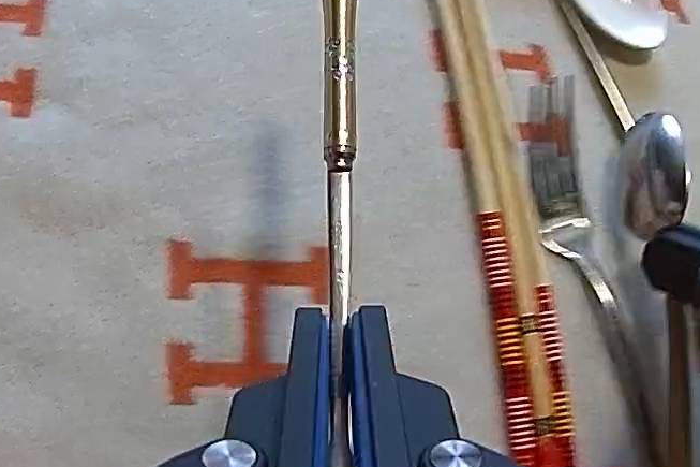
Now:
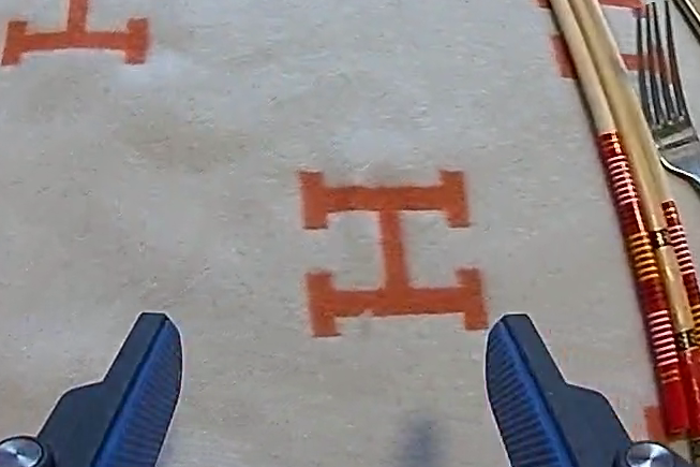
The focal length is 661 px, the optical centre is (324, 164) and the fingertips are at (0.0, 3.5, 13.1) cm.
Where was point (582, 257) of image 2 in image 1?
[447, 339]
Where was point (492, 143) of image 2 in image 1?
[366, 218]
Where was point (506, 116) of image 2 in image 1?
[385, 189]
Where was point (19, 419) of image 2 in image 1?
out of view
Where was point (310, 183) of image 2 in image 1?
[178, 252]
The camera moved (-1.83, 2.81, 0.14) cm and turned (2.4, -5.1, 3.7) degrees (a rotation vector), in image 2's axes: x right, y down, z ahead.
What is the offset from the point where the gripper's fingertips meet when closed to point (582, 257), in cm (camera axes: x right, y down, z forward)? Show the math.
Same point in image 1: (447, 339)
Lens distortion: large, but it mostly cancels out here
Without the rotation = (447, 339) rotated by (-2.4, 5.1, -3.7) degrees = (523, 363)
Parallax in y = 363 - 257 = 106 px
Pixels from centre = 363 - 164 = 199 px
Depth = (focal length * move down - pixels from centre * move ahead) / parallax = (661 * 2.81 - 199 * 0.14) / 106 = (1857.41 - 27.86) / 106 = 1829.55 / 106 = 17.3 cm
Right of the camera: about 7.2 cm
Down from the camera: about 2.6 cm
Offset = (right, down, depth) - fingertips = (7.2, 2.6, 17.3) - (0.0, 3.5, 13.1) = (7.2, -0.9, 4.2) cm
Between the fingers? no
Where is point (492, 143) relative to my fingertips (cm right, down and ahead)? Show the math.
Same point in image 1: (366, 218)
Lens distortion: small
Without the rotation = (366, 218) rotated by (-2.4, 5.1, -3.7) degrees = (430, 242)
Parallax in y = 242 - 143 = 99 px
Pixels from centre = 242 - 164 = 78 px
Depth = (focal length * move down - pixels from centre * move ahead) / parallax = (661 * 2.81 - 78 * 0.14) / 99 = (1857.41 - 10.92) / 99 = 1846.49 / 99 = 18.7 cm
Right of the camera = (x - centre x) * depth / focal length = (492 - 324) * 18.7 / 661 = 4.8 cm
Down from the camera = (y - centre y) * depth / focal length = (143 - 164) * 18.7 / 661 = -0.6 cm
Offset = (right, down, depth) - fingertips = (4.8, -0.6, 18.7) - (0.0, 3.5, 13.1) = (4.8, -4.1, 5.6) cm
Between the fingers? no
